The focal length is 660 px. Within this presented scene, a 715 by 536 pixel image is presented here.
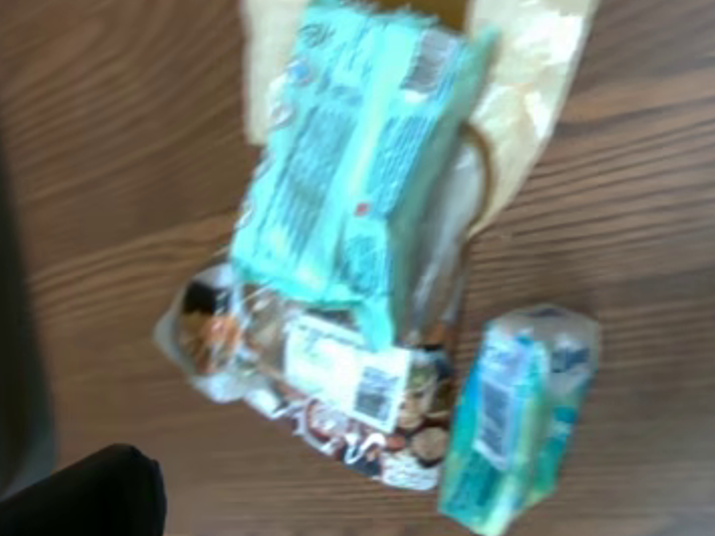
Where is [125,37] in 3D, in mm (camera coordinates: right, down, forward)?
(-119, -121, 365)

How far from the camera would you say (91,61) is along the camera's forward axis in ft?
1.253

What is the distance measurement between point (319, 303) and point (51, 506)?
157 mm

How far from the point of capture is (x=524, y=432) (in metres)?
0.204

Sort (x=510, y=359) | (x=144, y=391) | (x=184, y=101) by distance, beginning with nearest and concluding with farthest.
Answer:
1. (x=510, y=359)
2. (x=184, y=101)
3. (x=144, y=391)

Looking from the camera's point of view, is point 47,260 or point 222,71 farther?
point 47,260

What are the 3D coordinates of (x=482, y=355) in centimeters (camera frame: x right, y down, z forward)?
(4.1, 2.9, 21.2)

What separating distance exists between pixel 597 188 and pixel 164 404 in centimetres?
25.9

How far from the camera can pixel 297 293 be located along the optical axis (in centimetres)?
23.8

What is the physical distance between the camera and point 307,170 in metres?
0.238

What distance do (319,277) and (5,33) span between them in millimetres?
305

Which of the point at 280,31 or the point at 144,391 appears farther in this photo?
the point at 144,391

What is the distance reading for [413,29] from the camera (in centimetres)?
24.0

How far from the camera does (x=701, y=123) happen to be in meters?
0.211

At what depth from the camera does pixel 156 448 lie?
383 mm

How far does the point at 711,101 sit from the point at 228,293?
209mm

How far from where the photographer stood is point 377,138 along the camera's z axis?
0.784 feet

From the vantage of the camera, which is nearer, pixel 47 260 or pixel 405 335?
pixel 405 335

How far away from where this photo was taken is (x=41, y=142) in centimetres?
41.2

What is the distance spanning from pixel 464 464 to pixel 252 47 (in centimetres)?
18.8

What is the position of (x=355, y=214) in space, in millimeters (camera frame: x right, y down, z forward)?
(0, -19, 238)

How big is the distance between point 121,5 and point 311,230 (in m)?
0.210

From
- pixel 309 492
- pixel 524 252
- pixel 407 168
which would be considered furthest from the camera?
pixel 309 492
